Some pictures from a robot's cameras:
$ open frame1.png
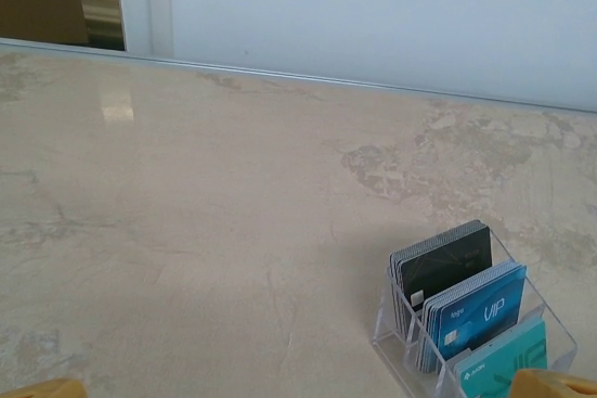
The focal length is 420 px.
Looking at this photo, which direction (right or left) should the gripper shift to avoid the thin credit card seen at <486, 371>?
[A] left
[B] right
[A] left
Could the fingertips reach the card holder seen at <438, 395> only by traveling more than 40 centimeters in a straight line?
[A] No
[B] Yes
[A] No
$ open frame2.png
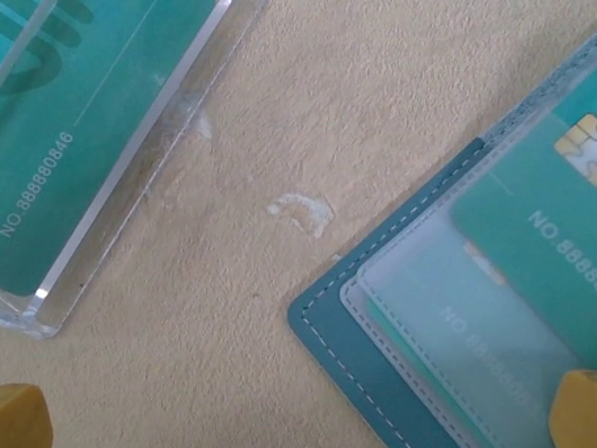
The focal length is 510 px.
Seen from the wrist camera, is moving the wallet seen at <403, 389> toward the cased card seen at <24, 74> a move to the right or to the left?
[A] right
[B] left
[B] left
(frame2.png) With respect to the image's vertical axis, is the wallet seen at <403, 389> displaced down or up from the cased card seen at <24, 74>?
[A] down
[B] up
[A] down
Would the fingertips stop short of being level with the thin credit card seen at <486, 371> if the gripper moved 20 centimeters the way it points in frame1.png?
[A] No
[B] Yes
[A] No
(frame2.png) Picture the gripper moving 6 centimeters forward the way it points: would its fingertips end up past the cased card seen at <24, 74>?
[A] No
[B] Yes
[B] Yes
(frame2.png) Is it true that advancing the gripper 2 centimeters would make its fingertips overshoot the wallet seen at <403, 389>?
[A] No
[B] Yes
[B] Yes
